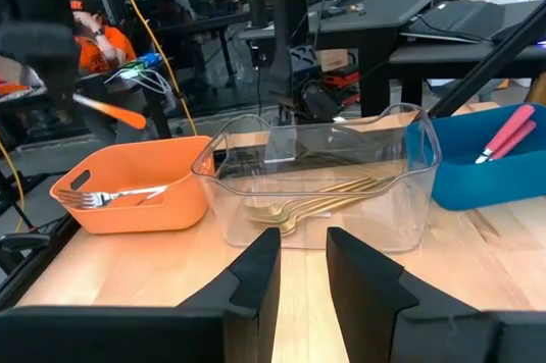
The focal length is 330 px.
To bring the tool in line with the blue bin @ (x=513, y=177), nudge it right.
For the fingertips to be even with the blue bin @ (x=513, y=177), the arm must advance 25 centimeters.
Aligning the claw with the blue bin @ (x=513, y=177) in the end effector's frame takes 26 centimeters right and 6 centimeters down.
